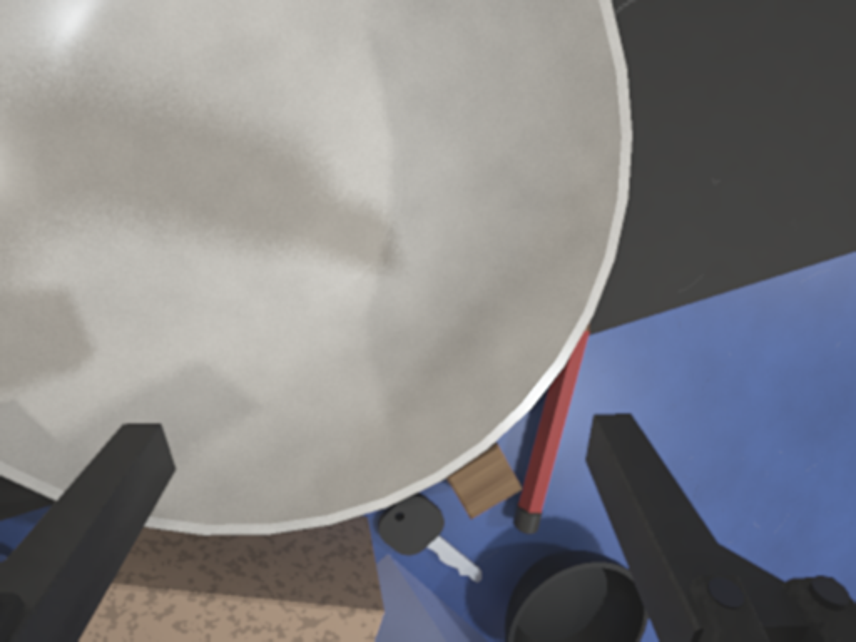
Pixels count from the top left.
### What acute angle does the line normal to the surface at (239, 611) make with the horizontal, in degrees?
~90 degrees

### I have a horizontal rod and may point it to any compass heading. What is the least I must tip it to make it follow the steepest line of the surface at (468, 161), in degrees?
~32 degrees

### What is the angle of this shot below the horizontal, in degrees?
~71 degrees

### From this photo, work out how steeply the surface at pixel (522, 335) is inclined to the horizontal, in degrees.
~55 degrees

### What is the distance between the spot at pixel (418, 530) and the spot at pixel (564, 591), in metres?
~0.074 meters

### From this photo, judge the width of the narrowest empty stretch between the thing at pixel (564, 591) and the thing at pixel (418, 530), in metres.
~0.013 meters

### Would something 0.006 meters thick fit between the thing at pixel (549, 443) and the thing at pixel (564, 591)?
yes

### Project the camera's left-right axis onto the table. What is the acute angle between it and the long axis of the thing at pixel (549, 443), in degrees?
~78 degrees

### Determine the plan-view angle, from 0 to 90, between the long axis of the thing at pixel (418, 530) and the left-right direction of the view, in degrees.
~47 degrees

